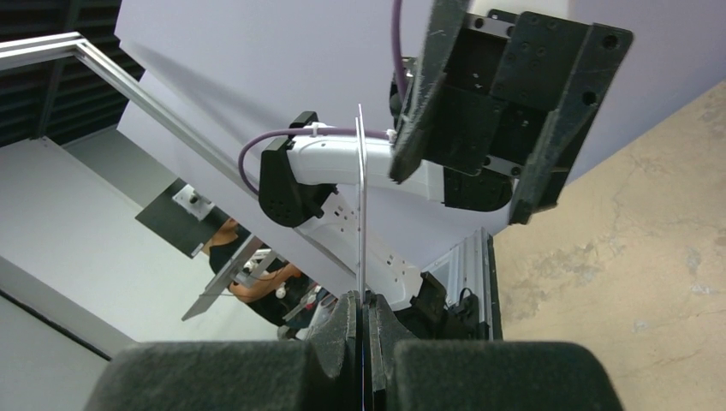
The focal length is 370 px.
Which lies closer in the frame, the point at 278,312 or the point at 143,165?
the point at 278,312

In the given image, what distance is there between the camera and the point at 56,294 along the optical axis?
2844 millimetres

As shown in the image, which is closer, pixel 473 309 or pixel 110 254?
pixel 473 309

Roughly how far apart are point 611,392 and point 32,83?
12.776 feet

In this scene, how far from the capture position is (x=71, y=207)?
3.146 metres

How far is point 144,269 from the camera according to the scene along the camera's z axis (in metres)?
3.246

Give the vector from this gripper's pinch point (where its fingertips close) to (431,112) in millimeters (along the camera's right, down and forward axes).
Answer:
(36, -88, 54)

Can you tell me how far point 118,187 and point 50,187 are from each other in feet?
1.603

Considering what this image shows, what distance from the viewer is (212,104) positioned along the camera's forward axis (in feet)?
2.881

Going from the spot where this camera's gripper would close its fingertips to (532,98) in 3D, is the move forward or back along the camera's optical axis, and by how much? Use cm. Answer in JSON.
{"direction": "forward", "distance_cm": 7.4}

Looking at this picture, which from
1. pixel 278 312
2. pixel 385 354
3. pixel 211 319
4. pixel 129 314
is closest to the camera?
pixel 385 354

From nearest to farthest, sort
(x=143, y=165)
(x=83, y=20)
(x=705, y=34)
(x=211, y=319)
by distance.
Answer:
(x=705, y=34) < (x=83, y=20) < (x=211, y=319) < (x=143, y=165)

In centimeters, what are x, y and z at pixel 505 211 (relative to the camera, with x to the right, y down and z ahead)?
(28.8, 0.4, 78.4)

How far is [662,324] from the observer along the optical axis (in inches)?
15.34

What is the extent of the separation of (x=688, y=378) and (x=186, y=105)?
3.356 ft

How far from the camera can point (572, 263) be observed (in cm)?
55.2

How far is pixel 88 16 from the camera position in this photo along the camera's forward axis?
2.710 metres

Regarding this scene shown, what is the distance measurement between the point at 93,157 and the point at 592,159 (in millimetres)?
4126

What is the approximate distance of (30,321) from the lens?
2.703 meters

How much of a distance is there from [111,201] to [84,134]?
0.775 metres

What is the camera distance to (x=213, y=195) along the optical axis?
1169 millimetres

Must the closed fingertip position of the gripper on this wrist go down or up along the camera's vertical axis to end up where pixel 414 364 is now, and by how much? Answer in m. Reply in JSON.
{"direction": "up", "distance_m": 0.018}

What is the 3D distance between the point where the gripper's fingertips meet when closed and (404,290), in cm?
40.0

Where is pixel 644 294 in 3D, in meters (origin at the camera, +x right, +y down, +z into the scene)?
(0.321, 0.099, 0.428)

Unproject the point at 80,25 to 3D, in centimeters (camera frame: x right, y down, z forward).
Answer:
(-210.6, -134.5, 267.3)

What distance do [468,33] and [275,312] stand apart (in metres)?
1.855

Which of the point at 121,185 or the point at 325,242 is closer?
the point at 325,242
